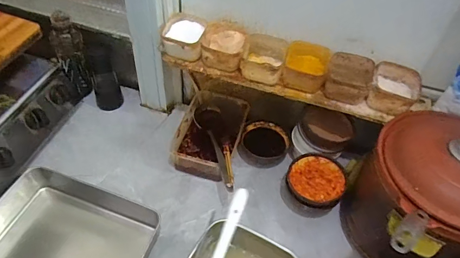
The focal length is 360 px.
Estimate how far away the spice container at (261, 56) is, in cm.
68.8
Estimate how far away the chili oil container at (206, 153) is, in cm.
80.7
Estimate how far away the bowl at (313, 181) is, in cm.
72.4
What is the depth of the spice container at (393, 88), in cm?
64.3
